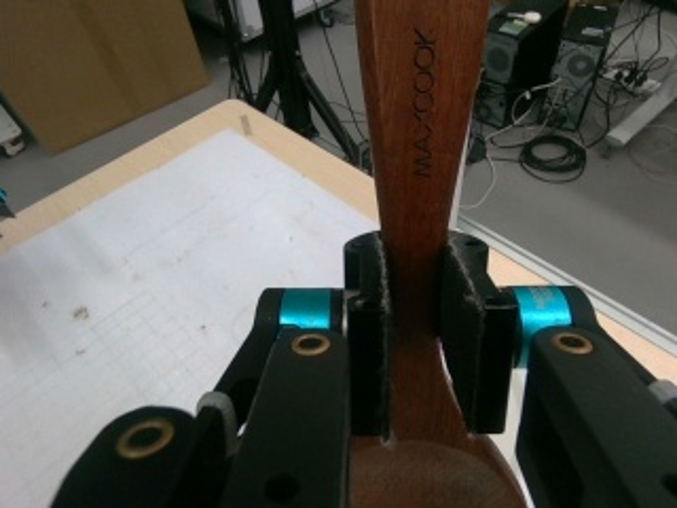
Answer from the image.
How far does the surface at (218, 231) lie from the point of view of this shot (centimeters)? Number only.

62.7

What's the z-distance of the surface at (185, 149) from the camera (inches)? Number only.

30.7

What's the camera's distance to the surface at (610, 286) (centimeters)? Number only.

124.4

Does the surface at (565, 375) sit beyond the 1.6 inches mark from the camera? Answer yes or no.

Yes

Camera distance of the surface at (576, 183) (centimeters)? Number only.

150.8

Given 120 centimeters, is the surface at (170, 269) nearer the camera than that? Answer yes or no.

Yes

